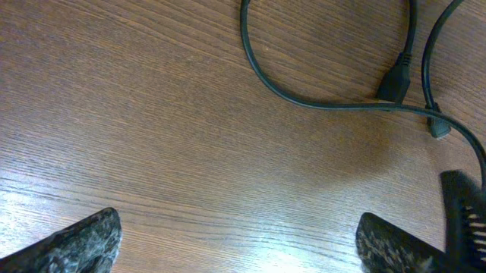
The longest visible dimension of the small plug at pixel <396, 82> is 4.4 centimeters.
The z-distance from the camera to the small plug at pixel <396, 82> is 21.6 centimeters.
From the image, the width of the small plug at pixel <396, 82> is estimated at 2.1 centimeters.
